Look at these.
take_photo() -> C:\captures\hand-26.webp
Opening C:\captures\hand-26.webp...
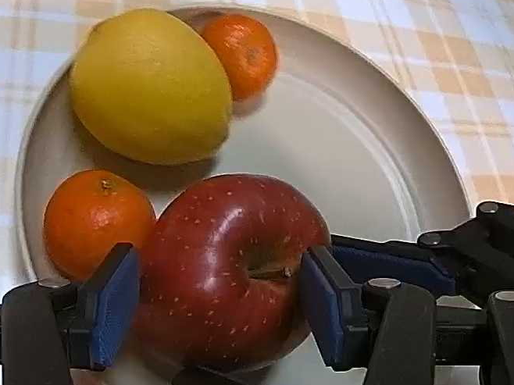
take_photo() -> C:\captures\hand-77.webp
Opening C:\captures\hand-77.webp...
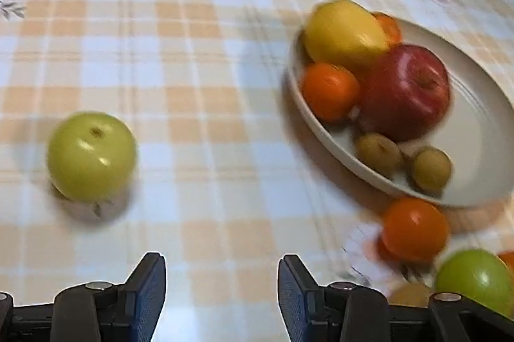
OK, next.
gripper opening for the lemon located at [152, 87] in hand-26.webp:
0.061 m
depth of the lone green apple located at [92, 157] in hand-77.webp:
0.226 m
